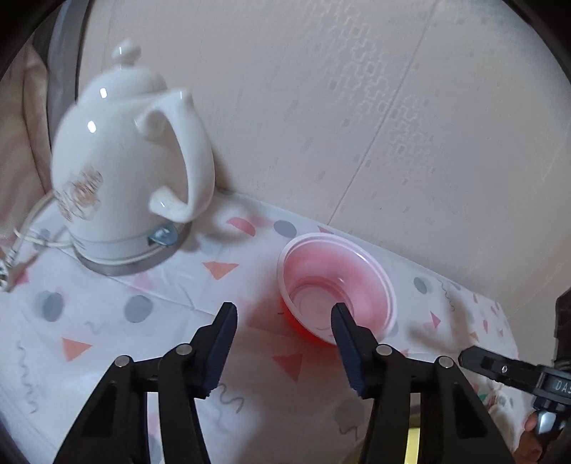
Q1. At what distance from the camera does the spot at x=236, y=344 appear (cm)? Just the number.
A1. 16.2

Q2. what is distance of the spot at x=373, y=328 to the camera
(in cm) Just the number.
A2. 17.2

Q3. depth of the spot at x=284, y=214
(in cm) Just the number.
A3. 29.8

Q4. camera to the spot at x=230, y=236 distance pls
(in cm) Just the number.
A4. 23.9

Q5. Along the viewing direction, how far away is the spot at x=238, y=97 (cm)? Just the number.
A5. 20.3

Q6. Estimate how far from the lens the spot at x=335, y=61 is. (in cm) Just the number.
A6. 16.6

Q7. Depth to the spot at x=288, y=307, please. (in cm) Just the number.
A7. 14.8

